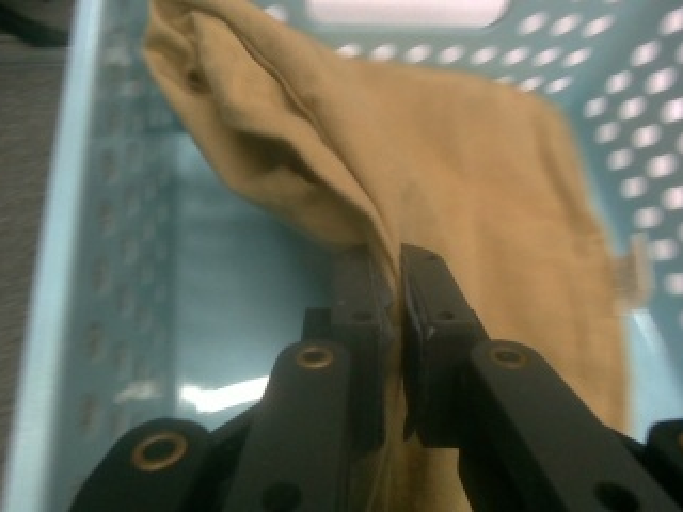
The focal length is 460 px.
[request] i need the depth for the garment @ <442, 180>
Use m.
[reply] 0.183 m
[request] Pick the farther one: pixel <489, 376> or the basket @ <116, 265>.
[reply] the basket @ <116, 265>
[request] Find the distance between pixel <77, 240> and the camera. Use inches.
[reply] 3.7 in
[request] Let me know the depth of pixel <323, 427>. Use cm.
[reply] 5.6 cm
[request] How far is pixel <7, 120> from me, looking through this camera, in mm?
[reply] 944 mm
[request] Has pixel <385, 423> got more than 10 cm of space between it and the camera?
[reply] no
